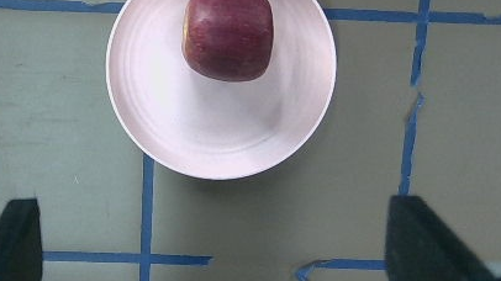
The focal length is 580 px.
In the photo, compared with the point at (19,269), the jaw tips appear higher.
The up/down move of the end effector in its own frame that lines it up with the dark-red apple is 0.014 m up.
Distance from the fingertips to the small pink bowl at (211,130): 0.364 m.
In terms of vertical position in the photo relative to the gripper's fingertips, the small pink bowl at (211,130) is further up.
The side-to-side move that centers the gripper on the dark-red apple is 0.025 m right.
